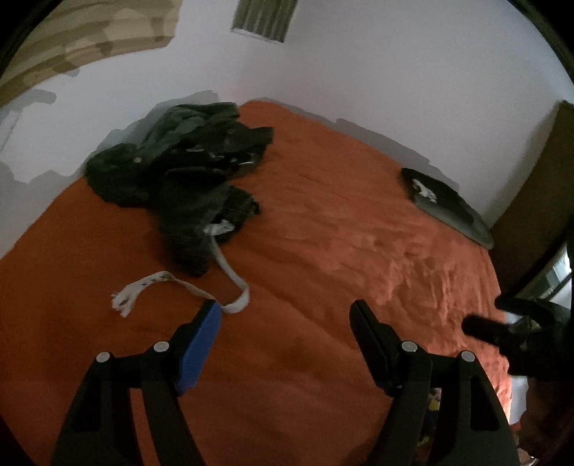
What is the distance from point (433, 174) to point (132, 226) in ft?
4.87

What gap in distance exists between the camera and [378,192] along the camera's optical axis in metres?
0.71

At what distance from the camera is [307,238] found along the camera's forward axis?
478mm

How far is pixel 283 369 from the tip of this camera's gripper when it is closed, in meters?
0.22

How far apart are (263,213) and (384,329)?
0.43 metres

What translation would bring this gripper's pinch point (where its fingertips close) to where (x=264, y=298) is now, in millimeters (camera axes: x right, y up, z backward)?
(-34, -58, -228)

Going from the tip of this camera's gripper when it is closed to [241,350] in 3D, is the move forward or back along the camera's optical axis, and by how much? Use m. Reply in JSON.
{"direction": "forward", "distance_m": 0.161}

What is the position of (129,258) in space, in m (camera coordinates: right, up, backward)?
(-0.285, -0.029, -0.331)

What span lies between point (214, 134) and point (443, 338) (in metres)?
0.77

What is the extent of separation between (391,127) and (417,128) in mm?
159

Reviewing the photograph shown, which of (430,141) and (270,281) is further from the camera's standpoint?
(430,141)

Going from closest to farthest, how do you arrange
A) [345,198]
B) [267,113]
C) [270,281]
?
[270,281] < [345,198] < [267,113]

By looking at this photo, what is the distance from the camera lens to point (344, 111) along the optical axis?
1076 millimetres

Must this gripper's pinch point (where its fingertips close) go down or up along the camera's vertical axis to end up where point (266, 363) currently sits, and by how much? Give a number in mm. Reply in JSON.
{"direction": "down", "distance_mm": 141}

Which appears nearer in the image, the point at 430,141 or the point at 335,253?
the point at 335,253

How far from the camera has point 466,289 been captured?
19.98 inches

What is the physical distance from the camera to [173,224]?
31.6 cm

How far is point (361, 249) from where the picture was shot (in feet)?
1.65

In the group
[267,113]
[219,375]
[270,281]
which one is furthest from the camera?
[267,113]

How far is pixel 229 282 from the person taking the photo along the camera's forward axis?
36.0cm

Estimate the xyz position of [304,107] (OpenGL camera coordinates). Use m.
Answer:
(0.116, 0.813, -1.140)

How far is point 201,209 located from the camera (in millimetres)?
341

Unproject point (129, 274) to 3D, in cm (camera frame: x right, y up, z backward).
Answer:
(-27.0, -5.5, -31.2)

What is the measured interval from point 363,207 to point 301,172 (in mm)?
219

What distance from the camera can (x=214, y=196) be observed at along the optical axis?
0.36m

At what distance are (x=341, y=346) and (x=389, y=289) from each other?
0.616 feet
